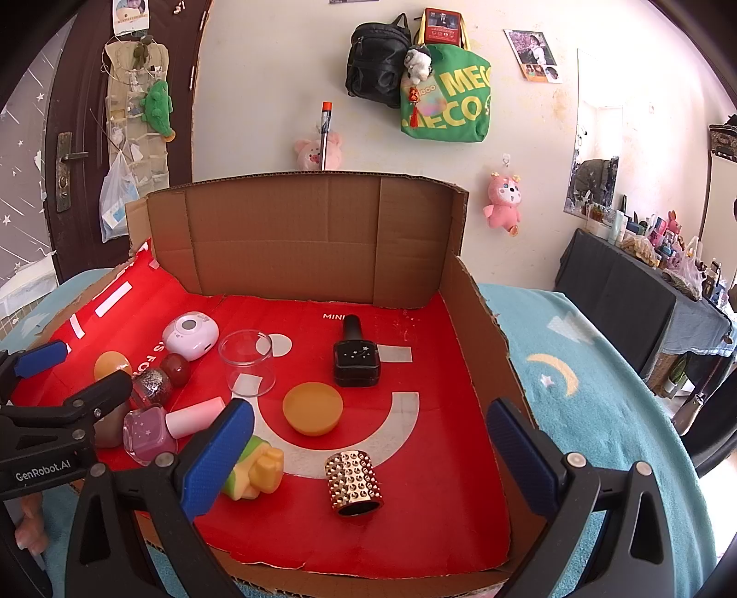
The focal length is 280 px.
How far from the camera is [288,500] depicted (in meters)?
0.127

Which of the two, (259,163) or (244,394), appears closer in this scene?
(244,394)

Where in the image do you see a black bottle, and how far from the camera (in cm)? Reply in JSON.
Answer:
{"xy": [356, 357], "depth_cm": 20.7}

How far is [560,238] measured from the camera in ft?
3.505

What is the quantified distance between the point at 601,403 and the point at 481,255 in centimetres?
108.0

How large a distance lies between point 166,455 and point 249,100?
1.359m

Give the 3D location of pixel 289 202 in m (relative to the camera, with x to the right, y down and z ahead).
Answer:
(-0.078, -0.113, 0.249)

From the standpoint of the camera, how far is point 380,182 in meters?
0.236

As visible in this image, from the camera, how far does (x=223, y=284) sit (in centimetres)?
29.9

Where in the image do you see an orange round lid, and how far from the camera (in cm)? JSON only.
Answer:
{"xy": [313, 410], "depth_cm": 16.5}

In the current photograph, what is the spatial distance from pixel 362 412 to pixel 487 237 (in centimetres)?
115.0

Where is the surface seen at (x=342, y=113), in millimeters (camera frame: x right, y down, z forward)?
(-105, -820, 901)

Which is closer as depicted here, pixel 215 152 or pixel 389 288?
pixel 389 288

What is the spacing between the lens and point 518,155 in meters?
0.906

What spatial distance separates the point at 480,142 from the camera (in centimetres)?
90.7

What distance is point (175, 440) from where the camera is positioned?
13.6cm

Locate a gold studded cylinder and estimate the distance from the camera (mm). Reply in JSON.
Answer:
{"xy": [353, 483], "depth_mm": 119}

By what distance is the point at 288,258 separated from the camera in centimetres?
28.1

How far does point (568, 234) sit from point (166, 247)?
1.459 m

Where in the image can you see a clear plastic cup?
(247, 364)

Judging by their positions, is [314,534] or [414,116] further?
[414,116]
